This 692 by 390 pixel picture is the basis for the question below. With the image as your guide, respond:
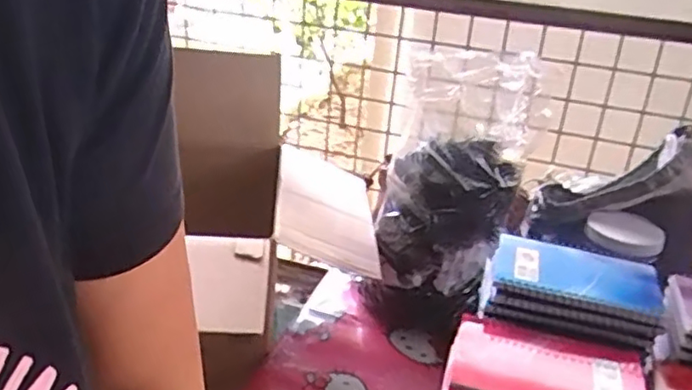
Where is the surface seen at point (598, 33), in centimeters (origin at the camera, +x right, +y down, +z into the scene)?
(36.2, -23.1, 90.8)

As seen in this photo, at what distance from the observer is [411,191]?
0.779 m

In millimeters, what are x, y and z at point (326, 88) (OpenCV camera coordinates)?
(-34, -183, 1093)

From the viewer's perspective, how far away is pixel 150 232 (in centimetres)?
31.4

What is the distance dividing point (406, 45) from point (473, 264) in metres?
0.401

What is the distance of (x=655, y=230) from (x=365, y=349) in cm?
40.0

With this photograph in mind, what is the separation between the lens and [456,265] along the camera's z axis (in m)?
0.777

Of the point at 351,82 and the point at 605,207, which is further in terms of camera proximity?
the point at 351,82

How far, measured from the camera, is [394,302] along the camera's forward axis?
81.8cm

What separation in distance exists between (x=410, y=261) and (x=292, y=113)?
0.443 meters

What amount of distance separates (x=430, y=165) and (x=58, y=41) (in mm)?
577

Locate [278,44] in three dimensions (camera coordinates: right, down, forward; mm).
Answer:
(-116, -259, 1092)

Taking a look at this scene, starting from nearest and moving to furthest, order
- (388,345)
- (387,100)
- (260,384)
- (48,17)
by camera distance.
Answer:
(48,17), (260,384), (388,345), (387,100)

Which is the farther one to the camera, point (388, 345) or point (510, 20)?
point (510, 20)

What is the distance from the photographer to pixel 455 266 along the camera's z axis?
0.778 metres

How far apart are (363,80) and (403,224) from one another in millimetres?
357

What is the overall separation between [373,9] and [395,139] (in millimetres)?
213

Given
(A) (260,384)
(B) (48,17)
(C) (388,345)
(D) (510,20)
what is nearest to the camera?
(B) (48,17)

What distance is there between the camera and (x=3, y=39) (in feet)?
0.704

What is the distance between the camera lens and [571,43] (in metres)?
0.932

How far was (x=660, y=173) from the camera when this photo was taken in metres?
0.835

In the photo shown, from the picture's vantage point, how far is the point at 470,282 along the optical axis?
2.657 feet

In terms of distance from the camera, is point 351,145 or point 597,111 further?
point 351,145
